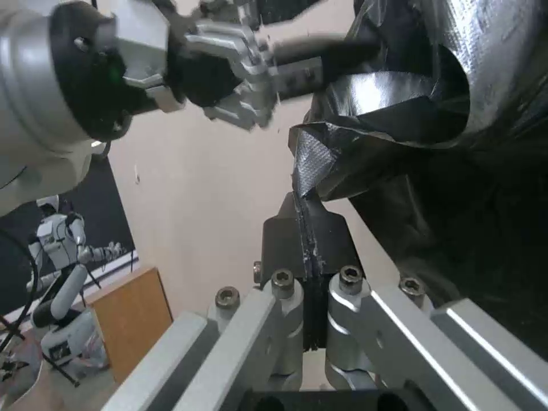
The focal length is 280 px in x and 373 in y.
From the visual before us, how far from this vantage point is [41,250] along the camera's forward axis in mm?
2460

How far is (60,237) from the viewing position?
2.46 metres

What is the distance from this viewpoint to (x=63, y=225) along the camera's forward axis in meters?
2.48

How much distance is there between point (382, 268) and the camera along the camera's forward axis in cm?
43.8

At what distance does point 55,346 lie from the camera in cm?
213.6
